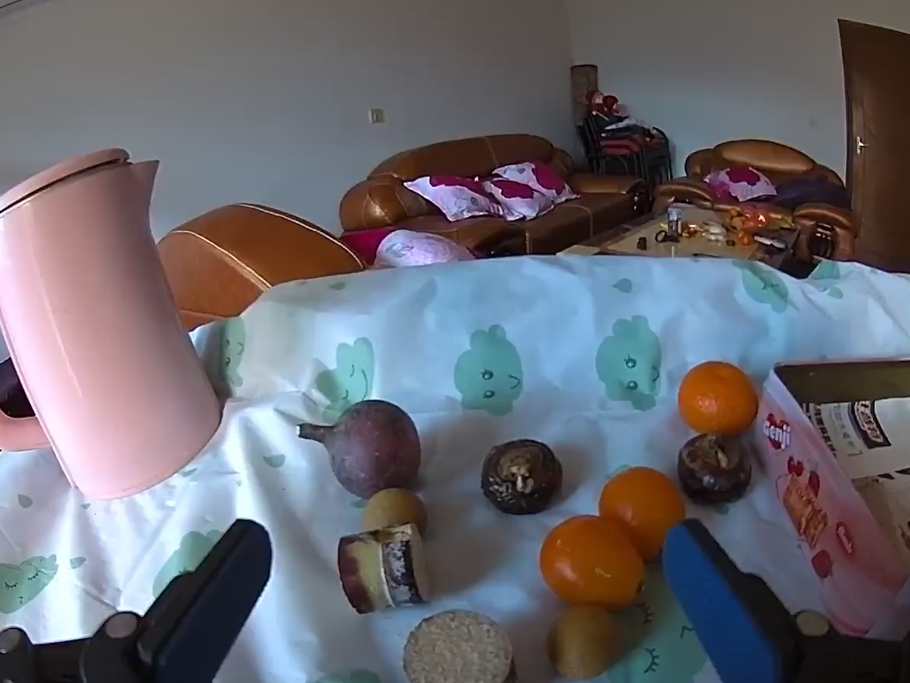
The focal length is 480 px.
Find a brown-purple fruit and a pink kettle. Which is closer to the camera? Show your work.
Brown-purple fruit: at (373, 440), depth ≈ 21.3 cm
Pink kettle: at (111, 370), depth ≈ 23.5 cm
Comparison: 21.3 < 23.5
Closer to the camera: brown-purple fruit
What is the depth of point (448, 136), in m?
2.932
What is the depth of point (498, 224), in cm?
215.5
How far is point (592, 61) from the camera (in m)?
3.672
